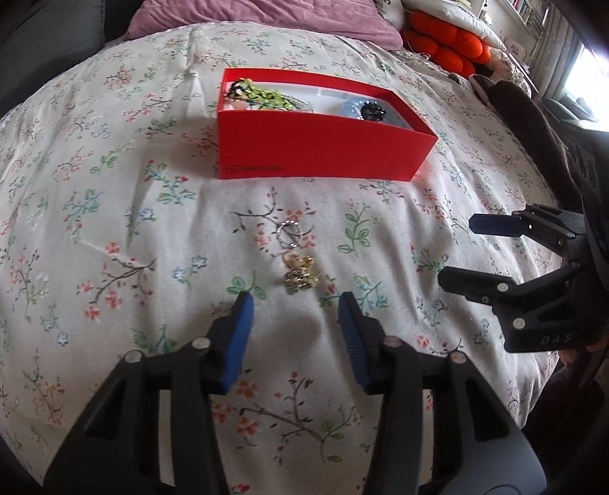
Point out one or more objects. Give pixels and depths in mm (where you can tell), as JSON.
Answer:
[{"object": "silver ring", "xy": [287, 229]}, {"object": "gold ring", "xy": [300, 272]}, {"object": "red box", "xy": [315, 149], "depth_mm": 157}]

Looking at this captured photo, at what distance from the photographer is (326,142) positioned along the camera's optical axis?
15.4cm

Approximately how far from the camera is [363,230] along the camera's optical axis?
16.3cm

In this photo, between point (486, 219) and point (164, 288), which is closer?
point (164, 288)

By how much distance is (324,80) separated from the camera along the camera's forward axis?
7.42 inches

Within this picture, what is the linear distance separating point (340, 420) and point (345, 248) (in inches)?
4.26

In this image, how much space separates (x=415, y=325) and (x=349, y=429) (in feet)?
0.257

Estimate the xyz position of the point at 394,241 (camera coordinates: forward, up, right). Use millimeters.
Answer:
(163, -1, 75)

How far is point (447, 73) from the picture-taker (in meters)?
0.423

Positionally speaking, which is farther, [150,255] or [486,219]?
[486,219]

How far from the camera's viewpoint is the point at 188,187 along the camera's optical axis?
152 mm

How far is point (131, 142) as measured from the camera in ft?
0.524

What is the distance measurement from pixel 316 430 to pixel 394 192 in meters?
0.185

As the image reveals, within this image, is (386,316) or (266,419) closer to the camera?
(266,419)

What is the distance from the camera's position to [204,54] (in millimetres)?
244

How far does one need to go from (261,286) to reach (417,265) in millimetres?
114

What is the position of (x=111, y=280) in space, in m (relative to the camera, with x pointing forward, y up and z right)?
(0.106, -0.024, -0.108)

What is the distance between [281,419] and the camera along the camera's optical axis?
9.0 cm
